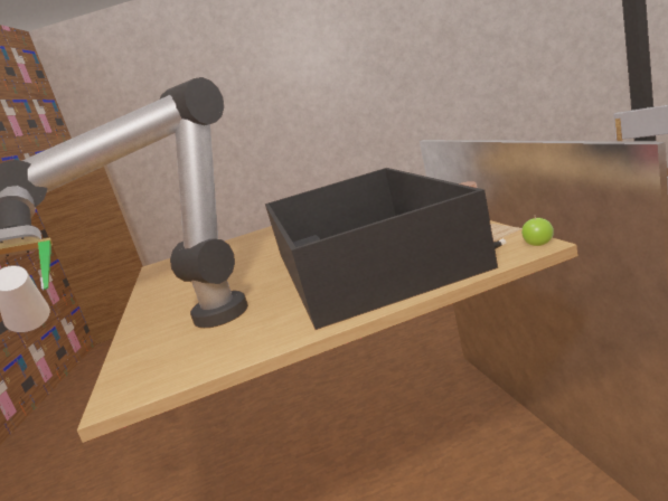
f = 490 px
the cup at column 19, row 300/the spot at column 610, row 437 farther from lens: the spot at column 610, row 437
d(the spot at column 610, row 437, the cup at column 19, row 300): 159.9 cm
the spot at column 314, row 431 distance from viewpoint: 214.1 cm
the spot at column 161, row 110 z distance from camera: 104.4 cm
